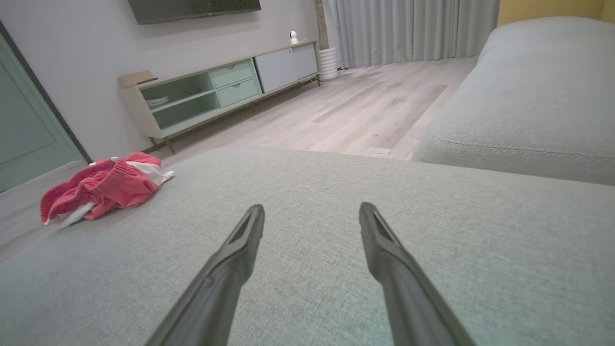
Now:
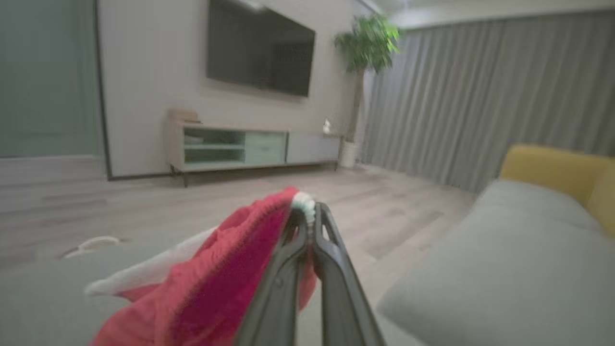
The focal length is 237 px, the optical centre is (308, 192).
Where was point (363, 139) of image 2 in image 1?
[339, 40]
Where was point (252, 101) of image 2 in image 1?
[200, 35]
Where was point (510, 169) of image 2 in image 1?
[507, 13]
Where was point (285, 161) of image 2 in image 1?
[263, 92]
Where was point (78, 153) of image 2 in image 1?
[59, 164]
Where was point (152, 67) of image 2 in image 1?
[75, 35]
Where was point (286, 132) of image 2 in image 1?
[251, 58]
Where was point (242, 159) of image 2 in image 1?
[218, 105]
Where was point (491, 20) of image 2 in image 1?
out of view
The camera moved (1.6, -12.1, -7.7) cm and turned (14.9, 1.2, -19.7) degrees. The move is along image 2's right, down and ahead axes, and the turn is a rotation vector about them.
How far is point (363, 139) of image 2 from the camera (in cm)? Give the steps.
Same point in image 1: (339, 40)
Lens distortion: small
Without the rotation = (339, 40) rotated by (-14.9, -1.2, 19.7) degrees = (365, 131)
Disparity in y = 131 - 139 = -8 px, too small to triangulate
Depth: about 402.7 cm
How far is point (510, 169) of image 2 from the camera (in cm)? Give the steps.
Same point in image 1: (507, 13)
Lens distortion: too large to triangulate
Depth: about 220.8 cm
